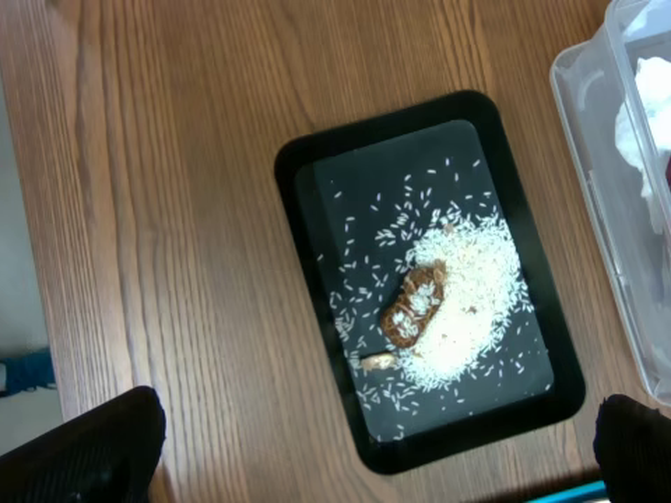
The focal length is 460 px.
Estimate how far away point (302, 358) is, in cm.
38.9
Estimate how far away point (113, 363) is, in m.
0.386
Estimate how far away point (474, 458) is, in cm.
38.7
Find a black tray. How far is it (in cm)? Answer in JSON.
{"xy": [354, 197], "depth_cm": 39.5}
